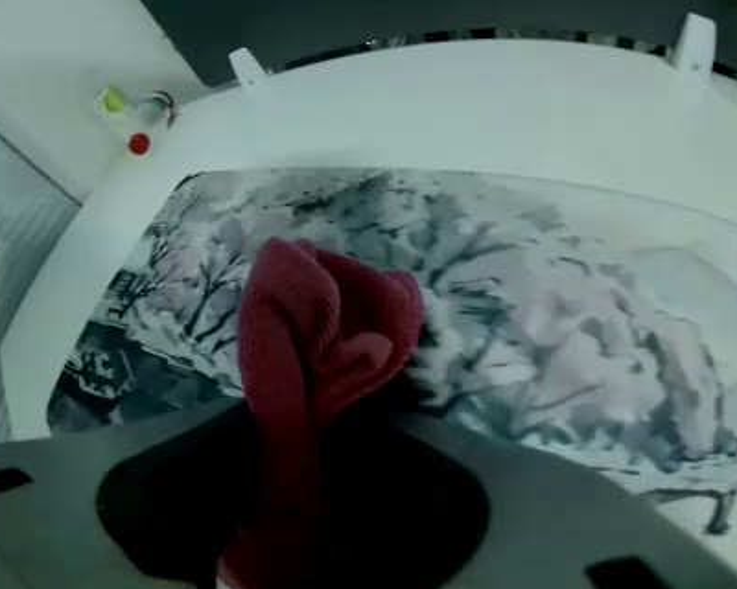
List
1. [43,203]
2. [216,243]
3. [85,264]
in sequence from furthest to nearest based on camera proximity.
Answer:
1. [43,203]
2. [85,264]
3. [216,243]

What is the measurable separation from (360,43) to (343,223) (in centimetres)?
25.6

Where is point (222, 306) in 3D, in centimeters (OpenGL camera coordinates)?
(-8.9, -0.9, -15.6)

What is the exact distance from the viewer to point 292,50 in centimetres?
26.2

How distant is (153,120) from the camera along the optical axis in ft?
1.03

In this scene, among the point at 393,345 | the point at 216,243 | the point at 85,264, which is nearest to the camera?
the point at 393,345

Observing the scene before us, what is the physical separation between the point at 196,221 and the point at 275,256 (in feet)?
0.53

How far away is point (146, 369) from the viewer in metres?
0.15

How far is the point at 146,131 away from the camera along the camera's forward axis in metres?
0.31

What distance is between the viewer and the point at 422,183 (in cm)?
16.0

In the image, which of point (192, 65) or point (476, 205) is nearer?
point (476, 205)

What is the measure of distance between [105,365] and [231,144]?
0.811 feet

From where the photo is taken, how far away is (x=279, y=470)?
3.45 inches

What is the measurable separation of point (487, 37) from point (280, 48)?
24.7 centimetres

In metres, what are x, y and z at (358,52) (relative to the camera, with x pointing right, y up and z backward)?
(0.003, 0.293, -0.270)

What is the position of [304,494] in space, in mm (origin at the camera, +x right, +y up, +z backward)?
(-19, -73, -90)

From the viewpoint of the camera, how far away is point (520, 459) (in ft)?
0.19

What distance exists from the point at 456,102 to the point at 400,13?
0.14m

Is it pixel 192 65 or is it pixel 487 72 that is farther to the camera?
pixel 192 65

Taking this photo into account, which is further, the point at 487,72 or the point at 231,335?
the point at 487,72

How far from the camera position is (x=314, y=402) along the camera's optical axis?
3.64 inches

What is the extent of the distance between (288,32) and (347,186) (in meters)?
0.26

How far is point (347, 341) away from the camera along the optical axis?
0.10 metres
